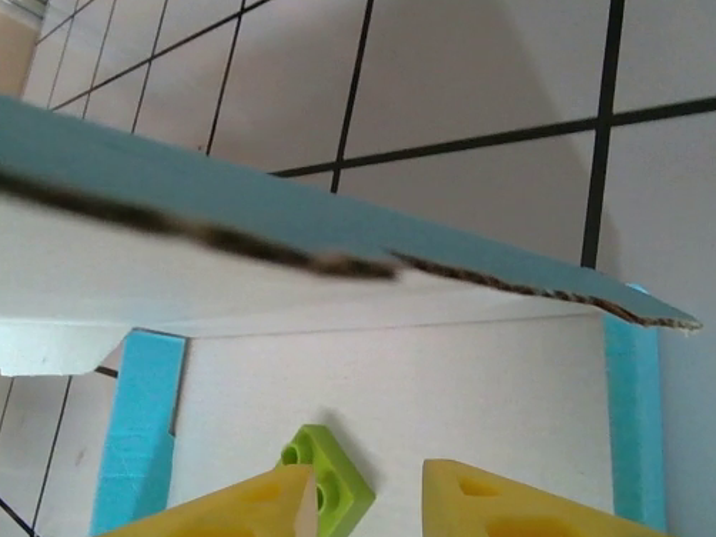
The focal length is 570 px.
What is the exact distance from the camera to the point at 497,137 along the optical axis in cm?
17.2

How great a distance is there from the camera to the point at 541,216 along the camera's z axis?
0.16 metres

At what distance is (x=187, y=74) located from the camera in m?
0.33

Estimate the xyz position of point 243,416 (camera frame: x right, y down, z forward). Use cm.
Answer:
(-4.5, 5.8, 21.8)

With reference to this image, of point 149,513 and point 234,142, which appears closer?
point 149,513

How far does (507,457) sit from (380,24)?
167mm

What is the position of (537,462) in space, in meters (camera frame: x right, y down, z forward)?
(0.044, 0.048, 0.138)

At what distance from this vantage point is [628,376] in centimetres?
11.7

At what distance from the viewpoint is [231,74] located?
0.962ft

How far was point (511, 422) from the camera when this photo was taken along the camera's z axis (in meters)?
0.15

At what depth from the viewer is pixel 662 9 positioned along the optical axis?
5.82 inches

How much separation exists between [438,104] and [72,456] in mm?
272

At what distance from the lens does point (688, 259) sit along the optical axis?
12.8 centimetres

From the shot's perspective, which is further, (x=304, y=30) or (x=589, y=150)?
(x=304, y=30)

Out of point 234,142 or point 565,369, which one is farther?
point 234,142

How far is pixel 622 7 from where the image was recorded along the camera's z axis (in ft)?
0.51

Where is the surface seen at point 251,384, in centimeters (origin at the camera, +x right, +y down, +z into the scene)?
(-4.2, 4.6, 22.0)

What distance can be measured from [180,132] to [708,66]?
0.26 meters

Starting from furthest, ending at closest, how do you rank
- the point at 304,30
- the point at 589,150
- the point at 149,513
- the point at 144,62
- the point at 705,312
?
the point at 144,62 > the point at 304,30 > the point at 149,513 > the point at 589,150 > the point at 705,312

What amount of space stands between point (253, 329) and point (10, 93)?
62.6 cm

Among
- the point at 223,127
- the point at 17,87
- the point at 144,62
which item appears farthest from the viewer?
the point at 17,87

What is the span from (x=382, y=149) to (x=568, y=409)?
0.11 m

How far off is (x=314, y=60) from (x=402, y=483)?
17.8 centimetres
